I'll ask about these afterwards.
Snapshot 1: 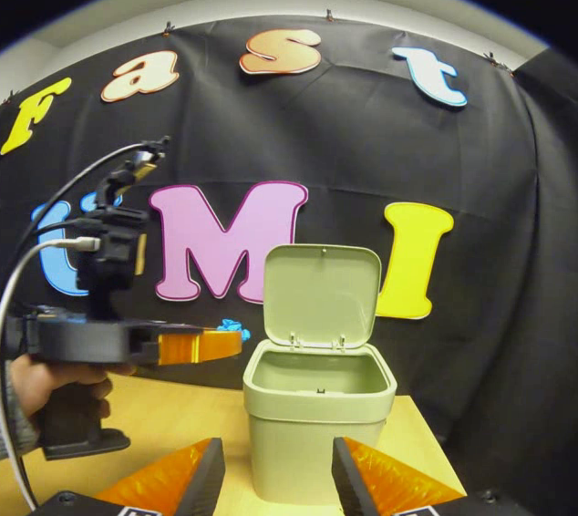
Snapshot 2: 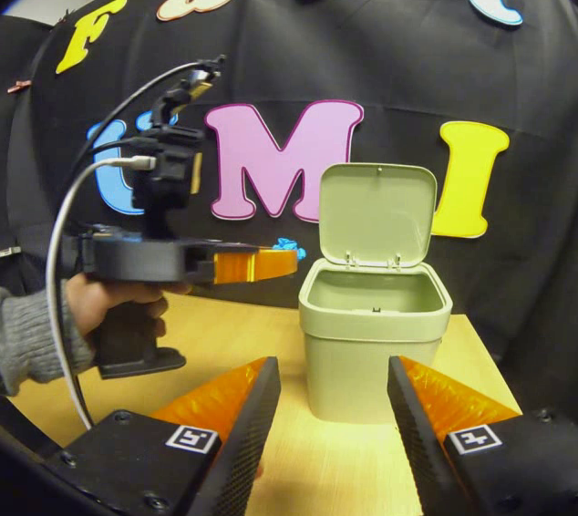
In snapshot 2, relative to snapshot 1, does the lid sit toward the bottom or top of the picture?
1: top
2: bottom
1
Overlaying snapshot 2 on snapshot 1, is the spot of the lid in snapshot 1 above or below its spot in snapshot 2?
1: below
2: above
1
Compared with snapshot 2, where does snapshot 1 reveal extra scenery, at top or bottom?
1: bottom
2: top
2
